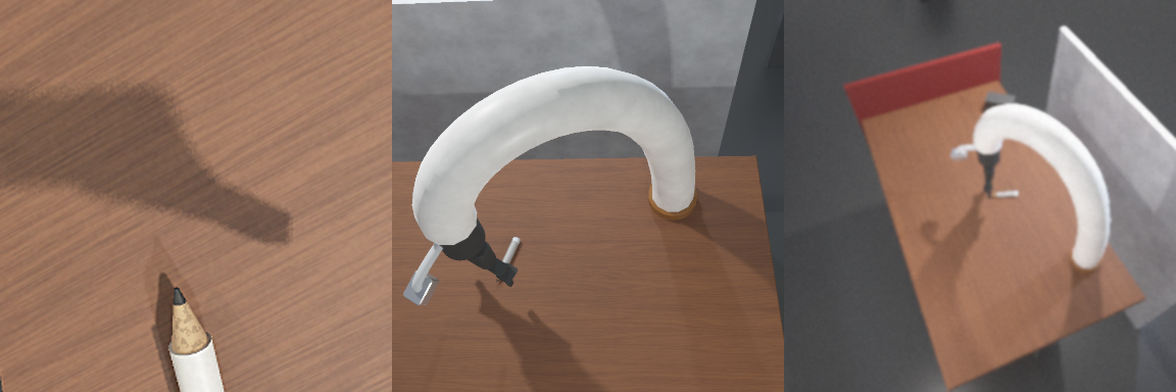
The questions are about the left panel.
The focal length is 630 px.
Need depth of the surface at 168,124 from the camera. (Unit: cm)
18.2 centimeters
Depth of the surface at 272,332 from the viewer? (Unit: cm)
20.5 centimeters
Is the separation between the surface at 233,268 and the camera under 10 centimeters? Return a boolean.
False
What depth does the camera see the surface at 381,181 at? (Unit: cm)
18.6 centimeters
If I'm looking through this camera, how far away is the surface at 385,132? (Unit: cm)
18.1 centimeters
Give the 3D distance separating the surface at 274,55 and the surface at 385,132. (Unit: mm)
40 millimeters
